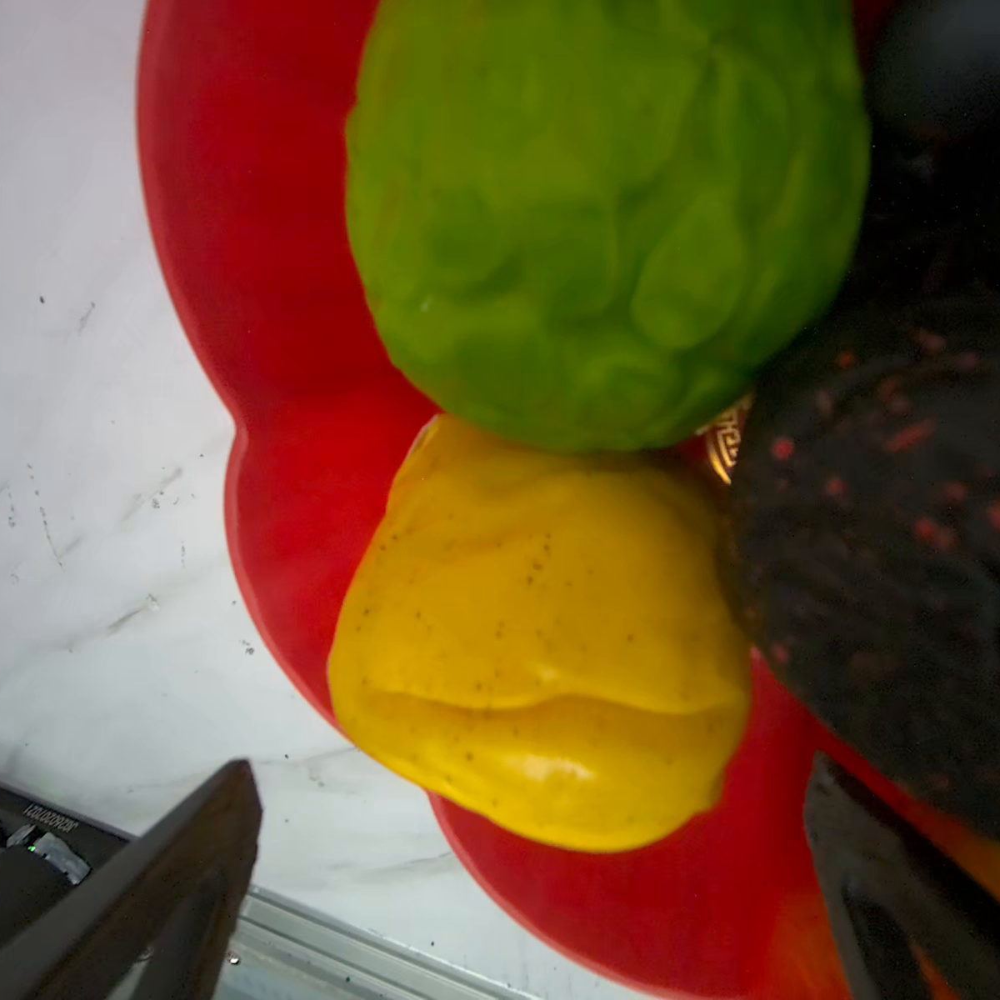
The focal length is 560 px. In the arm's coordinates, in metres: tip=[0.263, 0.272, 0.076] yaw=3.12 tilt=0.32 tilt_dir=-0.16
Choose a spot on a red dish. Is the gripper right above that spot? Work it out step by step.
Red dish: pixel (694, 914)
Where the gripper would land: (611, 577)
Gap right in the image ≈ 0.032 m
Gap up in the image ≈ -0.055 m
Image right, in the arm's axes = (cos(yaw), sin(yaw)) = (cos(3.12), sin(3.12)) = (-1.000, 0.022)
Image up, in the arm's axes = (-sin(yaw), cos(yaw)) = (-0.022, -1.000)
Move = gap right · image right + gap up · image up = 0.032 · (-1.000, 0.022) + (-0.055) · (-0.022, -1.000) = (-0.031, 0.056) m
New position = tip + move = (0.263, 0.272) + (-0.031, 0.056) = (0.232, 0.328) m
Distance to move = √((-0.031)² + 0.056²) = 0.064 m
Lined up (within 0.02 m)? 0.064 ≥ 0.02, so no
